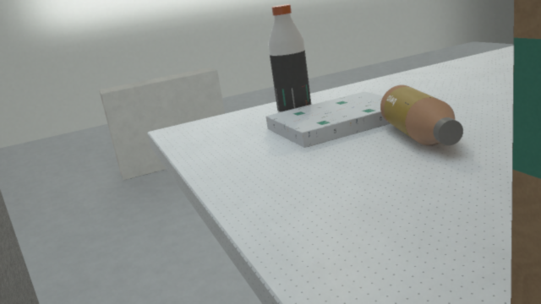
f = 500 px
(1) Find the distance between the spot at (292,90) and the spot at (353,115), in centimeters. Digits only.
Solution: 13
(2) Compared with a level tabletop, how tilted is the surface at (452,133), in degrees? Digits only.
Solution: 90
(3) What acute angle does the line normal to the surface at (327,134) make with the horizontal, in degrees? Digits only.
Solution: 0
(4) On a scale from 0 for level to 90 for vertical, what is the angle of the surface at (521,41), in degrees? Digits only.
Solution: 90
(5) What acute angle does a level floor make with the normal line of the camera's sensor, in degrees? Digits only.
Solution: 18
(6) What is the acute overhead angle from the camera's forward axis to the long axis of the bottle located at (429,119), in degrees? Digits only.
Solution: 5
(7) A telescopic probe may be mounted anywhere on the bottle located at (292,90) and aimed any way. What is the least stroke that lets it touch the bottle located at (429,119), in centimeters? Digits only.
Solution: 15
